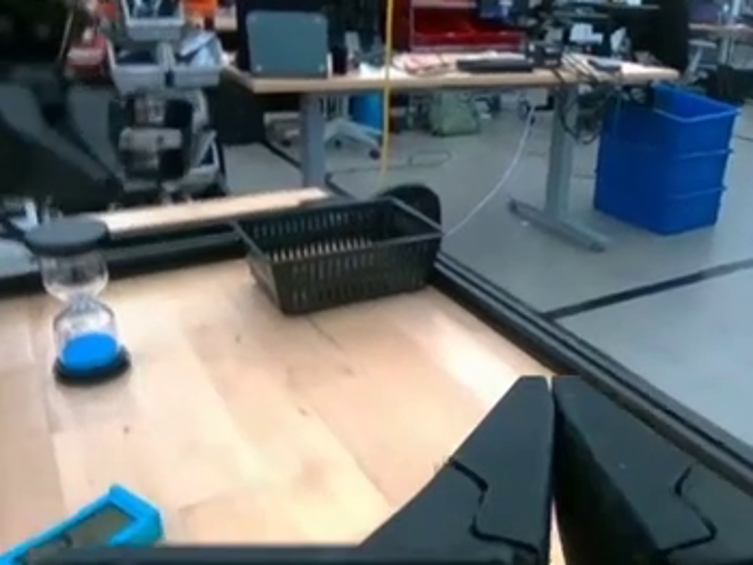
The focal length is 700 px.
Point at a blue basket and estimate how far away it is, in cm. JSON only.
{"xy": [685, 126], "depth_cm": 306.6}
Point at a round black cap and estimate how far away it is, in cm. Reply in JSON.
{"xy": [61, 238], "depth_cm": 41.7}
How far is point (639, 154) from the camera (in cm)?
324.9
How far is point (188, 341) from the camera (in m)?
0.505
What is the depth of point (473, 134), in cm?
470.3
